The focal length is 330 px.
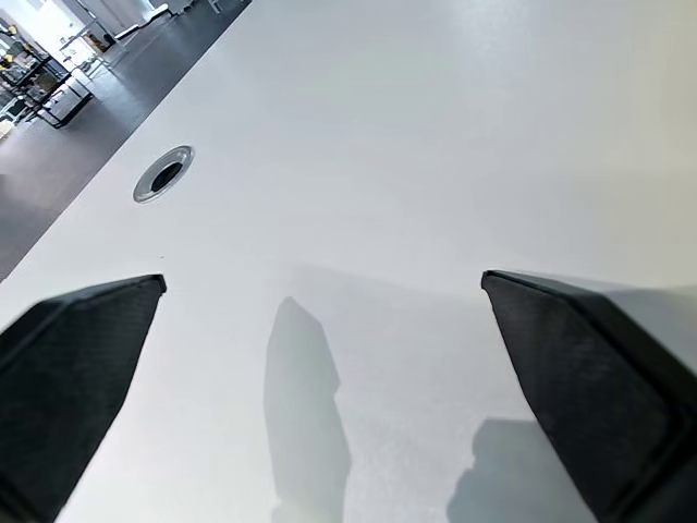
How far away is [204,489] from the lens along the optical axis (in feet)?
0.40

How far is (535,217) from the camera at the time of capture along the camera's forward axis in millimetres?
120

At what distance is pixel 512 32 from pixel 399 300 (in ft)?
0.57

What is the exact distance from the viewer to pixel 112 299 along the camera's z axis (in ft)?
0.25

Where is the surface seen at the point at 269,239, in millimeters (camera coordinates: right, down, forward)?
(-45, -21, 186)

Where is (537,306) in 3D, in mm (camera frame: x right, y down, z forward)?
(41, 6, 72)

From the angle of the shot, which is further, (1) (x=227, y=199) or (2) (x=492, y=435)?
(1) (x=227, y=199)

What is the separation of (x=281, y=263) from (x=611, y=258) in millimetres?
135

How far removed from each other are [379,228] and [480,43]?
0.14 m

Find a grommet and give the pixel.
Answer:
(164, 173)

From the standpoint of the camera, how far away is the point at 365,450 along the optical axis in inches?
4.09

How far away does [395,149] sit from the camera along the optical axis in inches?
6.95

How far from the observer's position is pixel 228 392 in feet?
0.46

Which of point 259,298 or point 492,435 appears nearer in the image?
point 492,435

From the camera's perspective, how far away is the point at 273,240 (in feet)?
0.60

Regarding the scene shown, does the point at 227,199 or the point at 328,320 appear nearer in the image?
the point at 328,320

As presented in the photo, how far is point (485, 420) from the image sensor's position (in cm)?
9.4

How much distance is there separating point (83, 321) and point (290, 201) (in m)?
0.14
